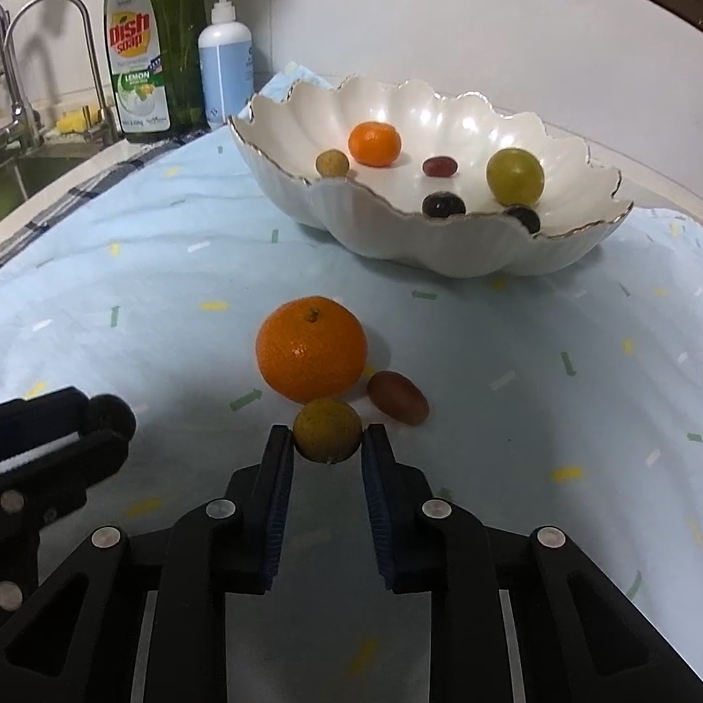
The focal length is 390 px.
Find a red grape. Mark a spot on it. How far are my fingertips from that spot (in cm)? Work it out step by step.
Where the fingertips would meet: at (330, 437), depth ≈ 12.9 cm
Red grape: at (398, 397), depth ≈ 15.1 cm
Ahead = object depth − fingertip depth = 15.1 − 12.9 = 2.2 cm
Right of the fingertips ≈ 2.8 cm
Down from the fingertips ≈ -1.0 cm
Distance = √(ahead² + right² + down²) = √(2.2² + 2.8² + (-1.0)²) = 3.7 cm
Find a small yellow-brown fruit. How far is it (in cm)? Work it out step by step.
Position in the image: (326, 430)
Edge pixels: (292, 425), (361, 436)
Span in the image = √((361 − 292)² + (436 − 425)²) = 70 px
Real span ≈ 2.2 cm
Distance = focal length × real span / span in the image = 390 × 2.2 / 70 = 12.3 cm
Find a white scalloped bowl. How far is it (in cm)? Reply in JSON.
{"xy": [447, 252], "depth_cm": 16.8}
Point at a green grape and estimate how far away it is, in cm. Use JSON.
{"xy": [514, 175], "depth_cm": 24.7}
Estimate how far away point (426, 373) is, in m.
0.172
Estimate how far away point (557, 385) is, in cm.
16.7
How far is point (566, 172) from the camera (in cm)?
25.0
